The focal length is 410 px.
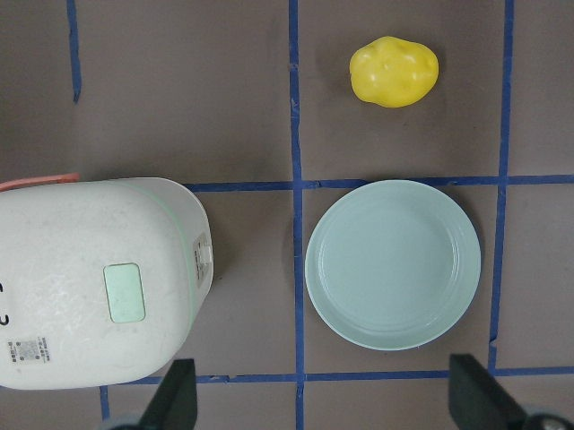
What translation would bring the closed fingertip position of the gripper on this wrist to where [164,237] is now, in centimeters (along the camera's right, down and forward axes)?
(-10.8, -4.0, 15.7)

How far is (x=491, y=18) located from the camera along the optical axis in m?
0.456

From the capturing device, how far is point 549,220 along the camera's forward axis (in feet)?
1.602

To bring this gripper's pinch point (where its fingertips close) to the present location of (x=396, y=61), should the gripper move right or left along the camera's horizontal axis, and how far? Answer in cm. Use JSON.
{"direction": "right", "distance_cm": 9.4}

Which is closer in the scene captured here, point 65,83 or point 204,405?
point 65,83

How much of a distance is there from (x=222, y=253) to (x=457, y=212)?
276mm

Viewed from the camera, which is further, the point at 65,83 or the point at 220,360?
the point at 220,360

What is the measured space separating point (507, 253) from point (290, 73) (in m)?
0.332

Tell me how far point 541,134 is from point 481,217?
115 millimetres

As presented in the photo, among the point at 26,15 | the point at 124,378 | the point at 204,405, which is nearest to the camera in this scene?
the point at 124,378

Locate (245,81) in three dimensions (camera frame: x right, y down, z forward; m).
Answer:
(-0.053, -0.148, 0.466)

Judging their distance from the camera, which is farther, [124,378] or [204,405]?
[204,405]

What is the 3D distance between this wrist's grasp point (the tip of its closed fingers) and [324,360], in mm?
378

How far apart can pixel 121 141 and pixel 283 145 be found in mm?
186

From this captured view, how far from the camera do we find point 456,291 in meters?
0.488

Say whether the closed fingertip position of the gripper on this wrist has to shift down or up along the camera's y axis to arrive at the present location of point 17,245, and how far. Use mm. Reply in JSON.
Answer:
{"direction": "up", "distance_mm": 36}

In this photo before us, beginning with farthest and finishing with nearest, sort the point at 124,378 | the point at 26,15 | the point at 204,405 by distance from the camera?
1. the point at 204,405
2. the point at 26,15
3. the point at 124,378

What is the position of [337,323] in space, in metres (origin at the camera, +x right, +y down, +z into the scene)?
(0.053, 0.132, 0.489)

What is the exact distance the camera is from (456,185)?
48.3 centimetres

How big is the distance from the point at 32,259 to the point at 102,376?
10.7 centimetres

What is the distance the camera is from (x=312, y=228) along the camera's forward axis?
0.491m

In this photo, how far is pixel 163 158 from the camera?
1.570 feet

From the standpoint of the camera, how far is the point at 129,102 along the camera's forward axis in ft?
1.540

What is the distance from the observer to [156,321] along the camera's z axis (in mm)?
318

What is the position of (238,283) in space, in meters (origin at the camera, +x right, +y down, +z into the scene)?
(-0.066, 0.086, 0.501)

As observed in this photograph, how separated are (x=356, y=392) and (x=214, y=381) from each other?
7.03 inches

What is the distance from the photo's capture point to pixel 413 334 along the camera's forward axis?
49.5 cm
